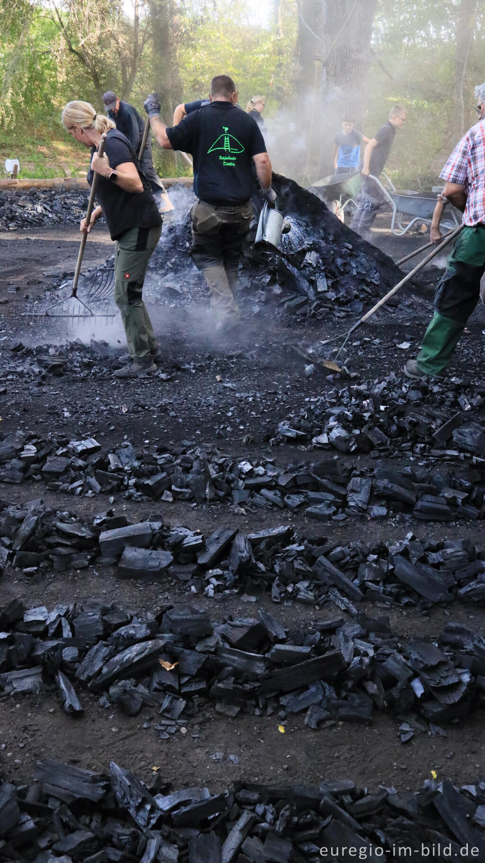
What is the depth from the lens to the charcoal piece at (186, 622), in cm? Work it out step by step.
Edge pixels: (161, 622), (213, 628)
Actual size across the line of sight ≈ 22.9 cm
Apparent size = sqrt((213 - 161)^2 + (628 - 622)^2) = 52 px
Focal length ≈ 630 px
Depth = focal length * actual size / apparent size = 630 * 22.9 / 52 = 277.4 cm
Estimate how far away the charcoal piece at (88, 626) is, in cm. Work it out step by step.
Edge pixels: (90, 611), (90, 642)
Actual size across the line of sight ≈ 13.8 cm
Apparent size = 642 - 611 = 31 px
Depth = focal length * actual size / apparent size = 630 * 13.8 / 31 = 280.5 cm
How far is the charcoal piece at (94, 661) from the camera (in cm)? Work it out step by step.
Edge pixels: (107, 643), (79, 679)
Actual size across the line of sight ≈ 18.9 cm
Apparent size = sqrt((107 - 79)^2 + (679 - 643)^2) = 46 px
Depth = focal length * actual size / apparent size = 630 * 18.9 / 46 = 258.8 cm
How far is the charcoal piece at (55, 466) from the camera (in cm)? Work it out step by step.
Edge pixels: (42, 466), (68, 466)
Actual size across the line of sight ≈ 17.1 cm
Apparent size = 68 - 42 = 26 px
Depth = focal length * actual size / apparent size = 630 * 17.1 / 26 = 414.3 cm
